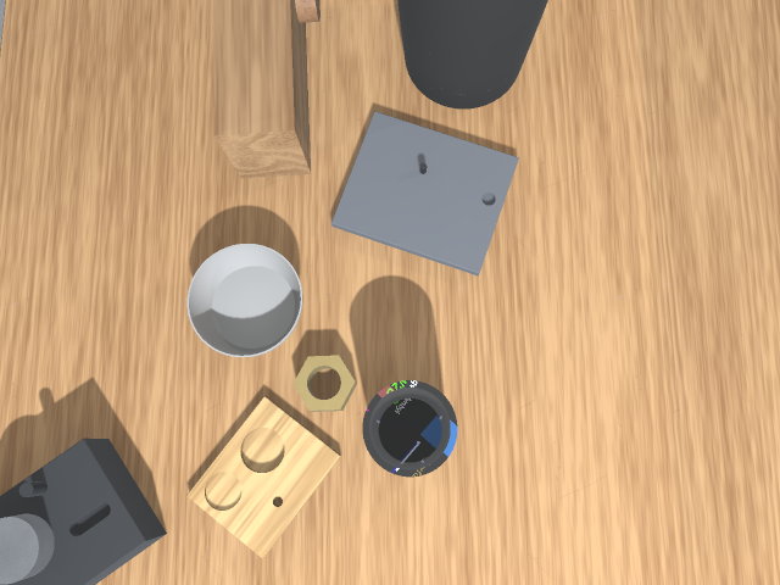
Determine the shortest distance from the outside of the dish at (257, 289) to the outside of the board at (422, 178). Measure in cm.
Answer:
About 4.9cm.
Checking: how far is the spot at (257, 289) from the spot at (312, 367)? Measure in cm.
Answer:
About 7.6cm.
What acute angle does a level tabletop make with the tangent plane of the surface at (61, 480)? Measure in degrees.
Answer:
About 0 deg.
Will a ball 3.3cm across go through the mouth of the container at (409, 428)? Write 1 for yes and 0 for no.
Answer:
1
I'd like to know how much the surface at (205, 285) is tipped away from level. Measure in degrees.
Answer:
About 71 deg.
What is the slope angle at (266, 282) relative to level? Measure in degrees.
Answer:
About 0 deg.
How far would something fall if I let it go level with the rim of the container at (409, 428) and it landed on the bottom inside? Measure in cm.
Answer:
About 7.4cm.
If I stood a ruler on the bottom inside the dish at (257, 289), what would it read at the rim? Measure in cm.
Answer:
About 2.9cm.
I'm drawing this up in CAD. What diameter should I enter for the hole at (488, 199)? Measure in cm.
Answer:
About 1.0cm.
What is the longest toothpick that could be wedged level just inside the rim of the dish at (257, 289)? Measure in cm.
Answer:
About 8.0cm.
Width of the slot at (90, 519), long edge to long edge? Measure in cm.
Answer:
About 1.0cm.
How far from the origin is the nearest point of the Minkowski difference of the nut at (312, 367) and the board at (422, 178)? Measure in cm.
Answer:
About 9.3cm.
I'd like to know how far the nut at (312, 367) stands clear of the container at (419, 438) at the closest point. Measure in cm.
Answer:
About 2.2cm.
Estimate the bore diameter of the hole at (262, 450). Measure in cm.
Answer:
About 3.2cm.
